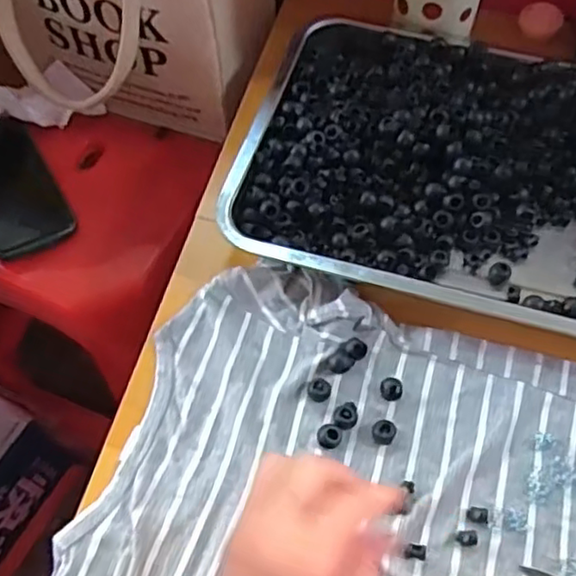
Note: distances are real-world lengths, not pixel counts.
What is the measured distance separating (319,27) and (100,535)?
428mm

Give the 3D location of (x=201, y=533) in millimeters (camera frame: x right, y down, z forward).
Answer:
(-52, 149, 392)

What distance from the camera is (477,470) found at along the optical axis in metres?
0.407

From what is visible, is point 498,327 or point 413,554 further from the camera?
point 498,327

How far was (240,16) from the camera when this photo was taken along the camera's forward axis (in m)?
0.596

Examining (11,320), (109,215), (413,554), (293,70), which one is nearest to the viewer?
(413,554)

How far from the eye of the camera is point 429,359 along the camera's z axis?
1.463 ft

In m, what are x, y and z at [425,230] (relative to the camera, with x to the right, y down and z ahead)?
(0.100, -0.041, 0.480)

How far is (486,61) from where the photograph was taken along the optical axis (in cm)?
55.2

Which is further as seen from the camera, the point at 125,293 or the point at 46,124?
the point at 46,124

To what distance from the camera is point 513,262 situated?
48.3 cm

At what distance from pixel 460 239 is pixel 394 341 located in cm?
9.6

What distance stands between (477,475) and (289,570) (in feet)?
0.542

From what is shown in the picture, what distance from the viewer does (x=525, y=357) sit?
44.4 centimetres

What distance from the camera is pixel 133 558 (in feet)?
1.262

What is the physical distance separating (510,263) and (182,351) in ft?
0.793

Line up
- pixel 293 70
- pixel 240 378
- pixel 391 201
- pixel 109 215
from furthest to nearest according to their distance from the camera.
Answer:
pixel 109 215
pixel 293 70
pixel 391 201
pixel 240 378

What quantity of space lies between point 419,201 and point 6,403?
1.870 ft

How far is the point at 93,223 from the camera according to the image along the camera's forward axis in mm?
618

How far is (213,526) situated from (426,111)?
0.332 metres

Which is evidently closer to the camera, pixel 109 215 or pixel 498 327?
pixel 498 327

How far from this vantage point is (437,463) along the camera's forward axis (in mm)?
409

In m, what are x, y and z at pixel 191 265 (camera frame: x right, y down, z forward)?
(-0.073, -0.016, 0.503)
